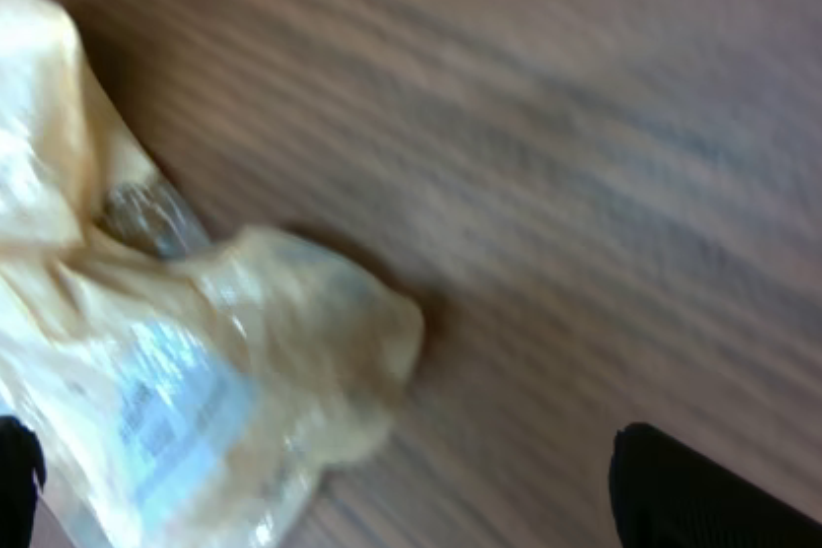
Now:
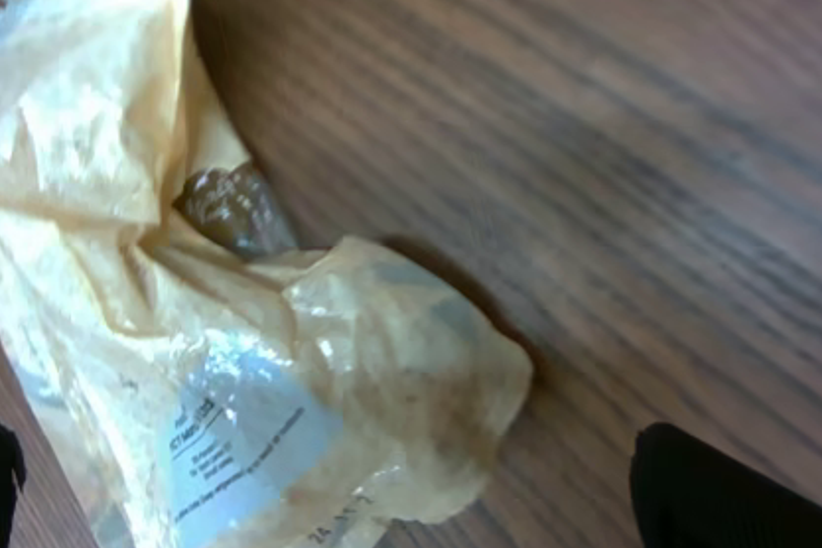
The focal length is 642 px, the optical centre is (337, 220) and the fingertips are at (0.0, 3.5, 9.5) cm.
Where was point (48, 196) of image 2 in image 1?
out of view
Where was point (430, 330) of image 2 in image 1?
[329, 298]
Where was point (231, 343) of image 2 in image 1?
[156, 335]
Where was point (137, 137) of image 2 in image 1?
[48, 166]
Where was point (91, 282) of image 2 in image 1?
[25, 302]
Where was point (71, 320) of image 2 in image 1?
[14, 339]
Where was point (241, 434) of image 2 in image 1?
[176, 412]
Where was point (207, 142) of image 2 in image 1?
[116, 160]
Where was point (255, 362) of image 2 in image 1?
[179, 348]
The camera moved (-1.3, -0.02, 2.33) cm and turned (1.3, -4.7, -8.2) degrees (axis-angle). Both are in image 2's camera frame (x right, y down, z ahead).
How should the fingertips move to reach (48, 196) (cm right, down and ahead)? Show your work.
In image 1: out of view, so can't triangulate
Estimated depth ≈ 16.7 cm
Right of the camera = (x - centre x) * depth / focal length = (48 - 337) * 16.7 / 642 = -7.5 cm
Down from the camera = (y - centre y) * depth / focal length = (196 - 220) * 16.7 / 642 = -0.6 cm
Offset = (right, down, depth) - fingertips = (-7.5, -0.6, 16.7) - (0.0, 3.5, 9.5) = (-7.5, -4.1, 7.2) cm
Would closing now pinch that exact spot? no
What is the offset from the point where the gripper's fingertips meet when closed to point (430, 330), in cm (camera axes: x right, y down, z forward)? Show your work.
In image 1: (329, 298)
Lens distortion: small
Corrected for the turn = (329, 298) rotated by (-1.3, 4.7, 8.2) degrees = (369, 315)
Shift in x = 369 - 430 = -61 px
Pixels from centre = 369 - 337 = 32 px
Depth = (focal length * move right - pixels from centre * move ahead) / shift = (642 * (-1.3) - 32 * 2.33) / (-61) = (-834.6 - 74.56) / (-61) = -909.16 / (-61) = 14.9 cm
Right of the camera = (x - centre x) * depth / focal length = (430 - 337) * 14.9 / 642 = 2.2 cm
Down from the camera = (y - centre y) * depth / focal length = (330 - 220) * 14.9 / 642 = 2.6 cm
Offset = (right, down, depth) - fingertips = (2.2, 2.6, 14.9) - (0.0, 3.5, 9.5) = (2.2, -0.9, 5.4) cm
Would closing now pinch that exact spot? no
